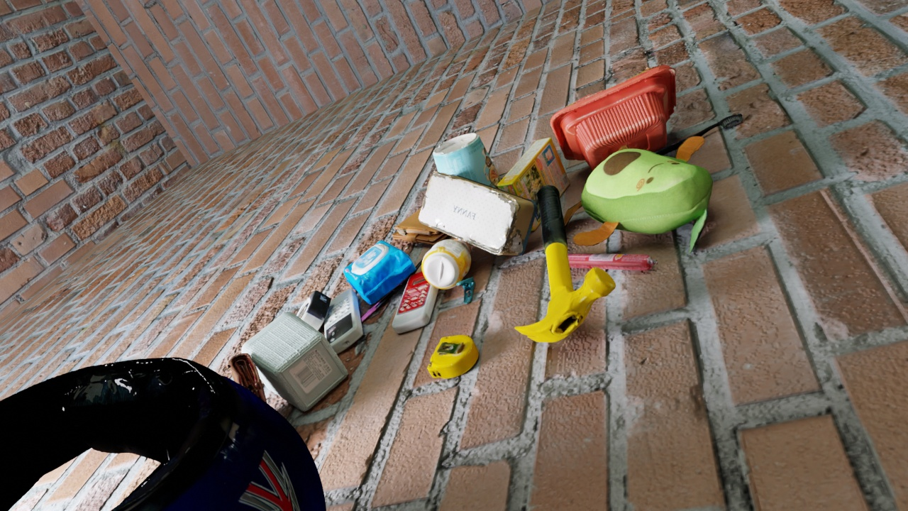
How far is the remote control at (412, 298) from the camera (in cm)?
93.9
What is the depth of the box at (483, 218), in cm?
94.7
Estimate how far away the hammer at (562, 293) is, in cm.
78.8
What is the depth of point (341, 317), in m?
0.977
